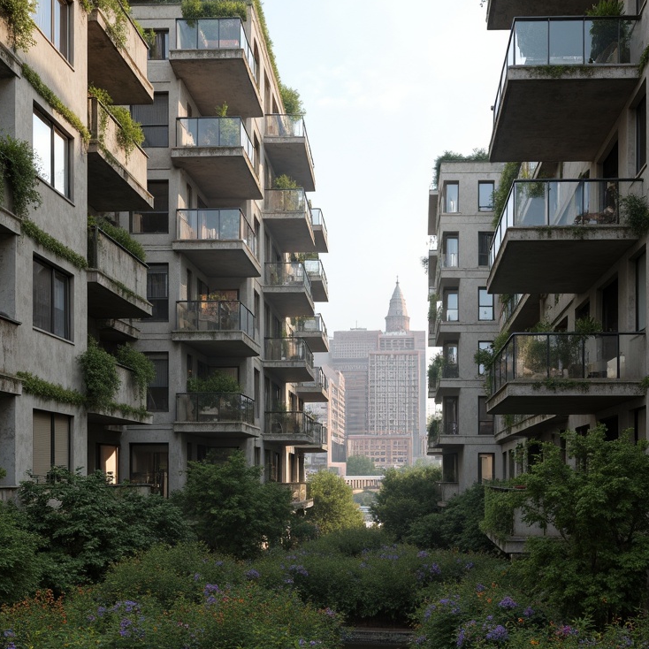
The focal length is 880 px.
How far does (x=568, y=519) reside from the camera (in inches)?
582

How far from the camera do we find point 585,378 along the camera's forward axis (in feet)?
62.2

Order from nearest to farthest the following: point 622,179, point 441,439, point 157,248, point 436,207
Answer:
1. point 622,179
2. point 157,248
3. point 441,439
4. point 436,207

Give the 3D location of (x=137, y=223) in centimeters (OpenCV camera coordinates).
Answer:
(-680, -369, 3241)

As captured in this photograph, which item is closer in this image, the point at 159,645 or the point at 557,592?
the point at 159,645

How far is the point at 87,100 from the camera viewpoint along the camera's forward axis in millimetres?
22536

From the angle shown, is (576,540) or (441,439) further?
(441,439)

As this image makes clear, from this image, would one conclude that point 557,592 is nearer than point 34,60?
Yes

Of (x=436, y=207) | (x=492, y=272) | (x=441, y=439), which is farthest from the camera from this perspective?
(x=436, y=207)

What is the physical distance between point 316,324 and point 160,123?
68.9ft

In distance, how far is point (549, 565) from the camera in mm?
15049

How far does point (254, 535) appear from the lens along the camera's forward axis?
28553mm

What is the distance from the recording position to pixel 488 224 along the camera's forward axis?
48.6 m

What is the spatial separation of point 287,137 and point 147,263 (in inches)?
567

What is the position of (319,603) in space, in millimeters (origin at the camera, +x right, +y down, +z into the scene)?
(-140, 8308, 26264)

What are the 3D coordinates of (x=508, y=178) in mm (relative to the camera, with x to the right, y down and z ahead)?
(6607, -5243, 31385)

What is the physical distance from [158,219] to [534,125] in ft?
53.7

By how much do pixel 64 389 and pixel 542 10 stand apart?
1502cm

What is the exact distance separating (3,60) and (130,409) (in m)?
10.7

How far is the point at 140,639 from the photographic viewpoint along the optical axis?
1097 cm

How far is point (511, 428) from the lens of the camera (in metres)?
33.6

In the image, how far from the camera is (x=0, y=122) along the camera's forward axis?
1786 centimetres

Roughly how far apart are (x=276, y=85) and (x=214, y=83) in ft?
44.1
